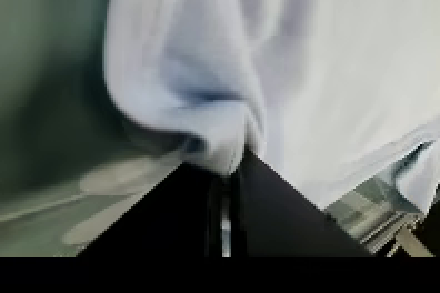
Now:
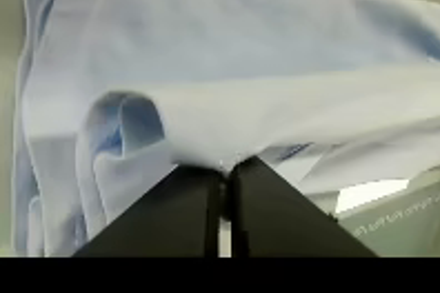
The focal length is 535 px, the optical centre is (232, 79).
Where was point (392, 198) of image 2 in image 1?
out of view
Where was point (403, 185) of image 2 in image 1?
out of view
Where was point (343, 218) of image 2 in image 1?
out of view
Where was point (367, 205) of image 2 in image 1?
out of view
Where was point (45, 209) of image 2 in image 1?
out of view
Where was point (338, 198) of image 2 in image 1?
out of view
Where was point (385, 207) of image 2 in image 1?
out of view
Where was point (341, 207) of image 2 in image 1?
out of view
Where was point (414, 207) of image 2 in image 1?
out of view
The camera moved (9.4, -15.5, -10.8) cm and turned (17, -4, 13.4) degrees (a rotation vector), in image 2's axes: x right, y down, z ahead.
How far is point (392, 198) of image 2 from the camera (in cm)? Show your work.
In image 1: out of view, so can't triangulate
Estimated depth ~ 46.1 cm
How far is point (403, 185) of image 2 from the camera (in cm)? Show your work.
In image 1: out of view, so can't triangulate
Estimated depth ~ 47.0 cm
